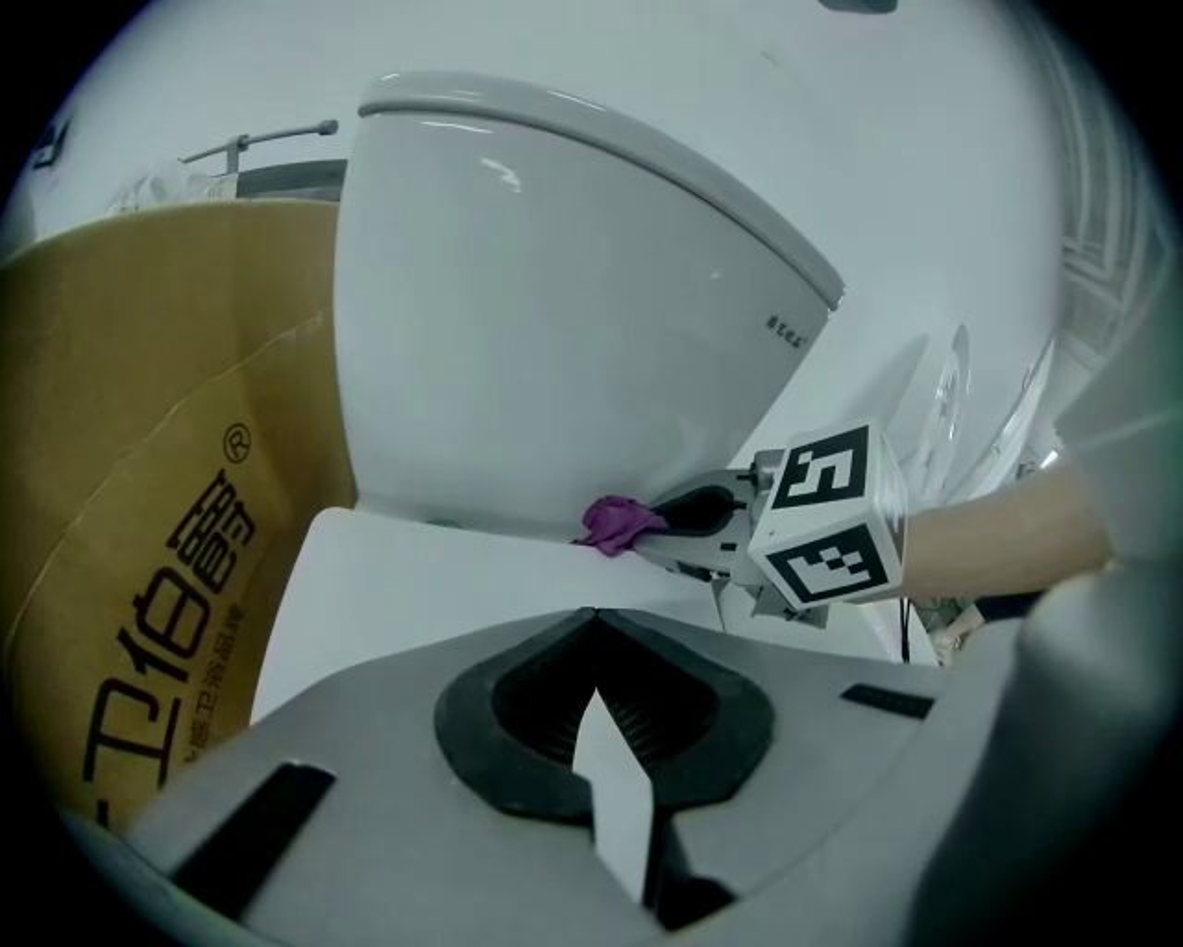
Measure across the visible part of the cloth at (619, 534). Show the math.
Actual size ≈ 5.2 cm
Opposite edges: (610, 555), (634, 500)
Size in the image = sqrt((634 - 610)^2 + (555 - 500)^2) = 60 px
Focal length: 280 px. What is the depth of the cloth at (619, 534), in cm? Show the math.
Distance from the camera = focal length * actual size / size in the image = 280 * 5.2 / 60 = 24.3 cm
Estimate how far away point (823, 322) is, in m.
0.173
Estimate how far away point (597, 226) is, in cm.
12.3
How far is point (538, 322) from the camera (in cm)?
15.6
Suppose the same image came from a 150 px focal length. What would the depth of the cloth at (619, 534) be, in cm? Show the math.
Distance from the camera = focal length * actual size / size in the image = 150 * 5.2 / 60 = 13.0 cm
